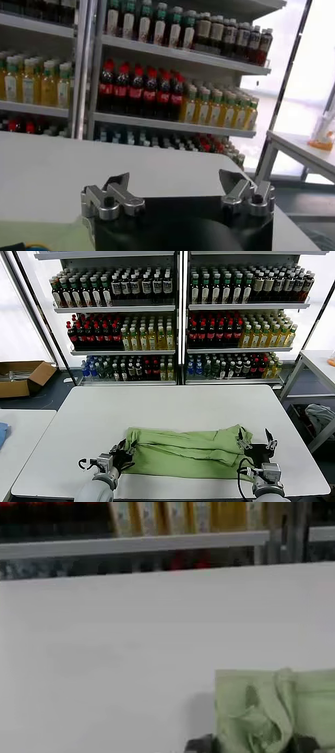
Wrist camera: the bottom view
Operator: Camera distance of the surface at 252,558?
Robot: Somewhere near 1261 millimeters.
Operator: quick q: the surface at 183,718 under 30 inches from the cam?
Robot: yes
